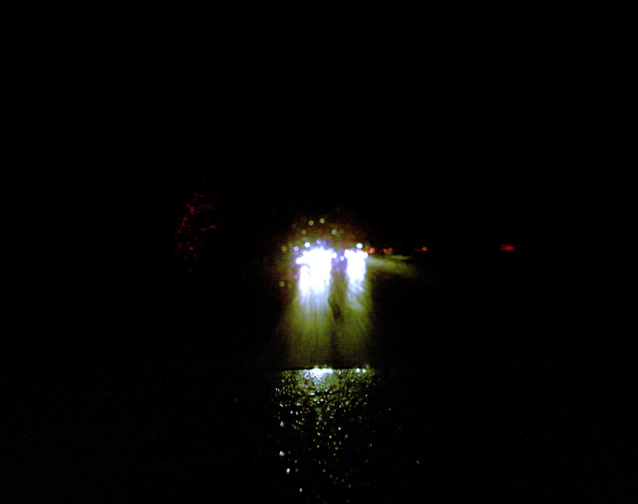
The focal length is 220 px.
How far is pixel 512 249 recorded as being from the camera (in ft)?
77.6

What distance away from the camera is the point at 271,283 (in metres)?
12.1

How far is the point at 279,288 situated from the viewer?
10.6m

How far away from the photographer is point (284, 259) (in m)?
43.2

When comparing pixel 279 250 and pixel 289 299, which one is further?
pixel 279 250

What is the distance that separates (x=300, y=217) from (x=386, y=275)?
40061mm

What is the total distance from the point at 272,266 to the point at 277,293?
18.7 meters

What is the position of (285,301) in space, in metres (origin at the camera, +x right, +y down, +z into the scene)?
(-1.19, 1.61, 7.67)

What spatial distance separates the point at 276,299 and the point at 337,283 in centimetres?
416

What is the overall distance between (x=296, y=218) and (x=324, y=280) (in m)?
42.0

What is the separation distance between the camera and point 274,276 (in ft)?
50.8

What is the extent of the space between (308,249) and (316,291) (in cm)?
1994

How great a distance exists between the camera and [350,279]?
12.8m

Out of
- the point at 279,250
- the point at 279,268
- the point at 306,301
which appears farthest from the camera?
the point at 279,250

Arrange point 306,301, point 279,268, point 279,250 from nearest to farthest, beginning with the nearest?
point 306,301
point 279,268
point 279,250

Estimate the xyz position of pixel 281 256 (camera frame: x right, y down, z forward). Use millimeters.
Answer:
(-8298, 338, 47956)

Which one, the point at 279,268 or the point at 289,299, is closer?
the point at 289,299

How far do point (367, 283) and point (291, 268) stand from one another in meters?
12.6

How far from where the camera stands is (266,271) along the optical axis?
66.0 ft

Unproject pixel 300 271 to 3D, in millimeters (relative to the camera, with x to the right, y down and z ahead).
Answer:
(-1651, 1424, 19096)

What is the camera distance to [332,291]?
9148mm

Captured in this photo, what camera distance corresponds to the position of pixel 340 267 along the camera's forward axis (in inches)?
842
